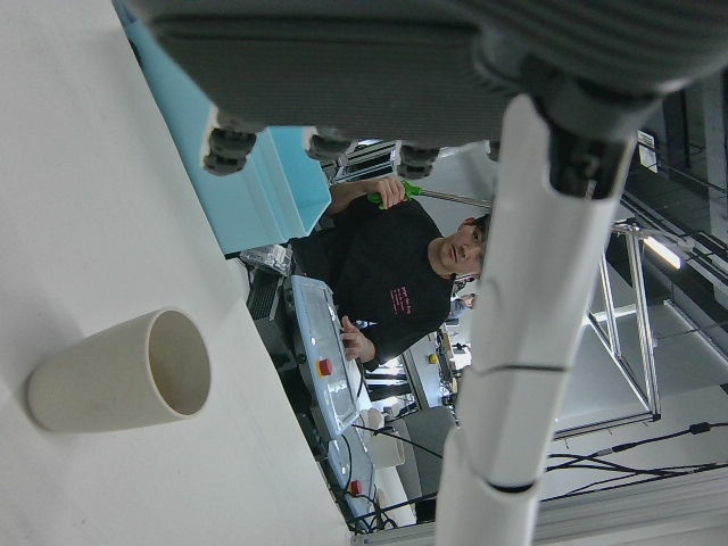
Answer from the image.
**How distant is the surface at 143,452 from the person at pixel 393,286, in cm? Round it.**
I'd say 125cm.

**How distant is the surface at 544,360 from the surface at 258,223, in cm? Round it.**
I'd say 63cm.

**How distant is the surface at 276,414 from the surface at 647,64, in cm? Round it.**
I'd say 74cm.

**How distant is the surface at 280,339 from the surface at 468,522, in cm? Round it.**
I'd say 79cm.

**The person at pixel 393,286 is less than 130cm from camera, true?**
no

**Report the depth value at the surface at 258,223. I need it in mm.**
Somewhere near 694mm.

